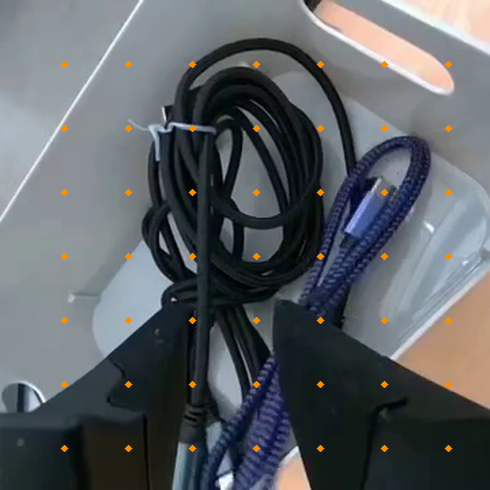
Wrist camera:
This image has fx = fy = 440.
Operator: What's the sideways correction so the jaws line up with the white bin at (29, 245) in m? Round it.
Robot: 0.08 m left
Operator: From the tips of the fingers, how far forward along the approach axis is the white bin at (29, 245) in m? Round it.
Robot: 0.08 m
